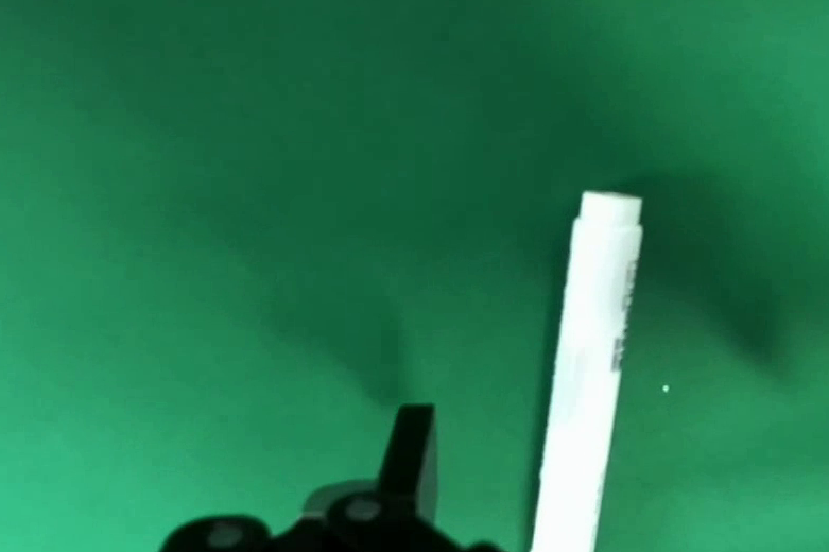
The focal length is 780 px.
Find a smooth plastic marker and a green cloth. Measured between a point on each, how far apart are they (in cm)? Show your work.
Smooth plastic marker: at (606, 234), depth ≈ 16.8 cm
Green cloth: at (205, 175), depth ≈ 16.7 cm
Difference in the image plane ≈ 8.7 cm
Depth difference = 16.8 - 16.7 = 0.1 cm
Total distance = sqrt(difference in the image plane^2 + depth difference^2) = sqrt(8.7^2 + 0.1^2) = 8.7 cm
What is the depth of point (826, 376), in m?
0.20
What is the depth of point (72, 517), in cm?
18.6
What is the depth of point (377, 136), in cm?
16.8
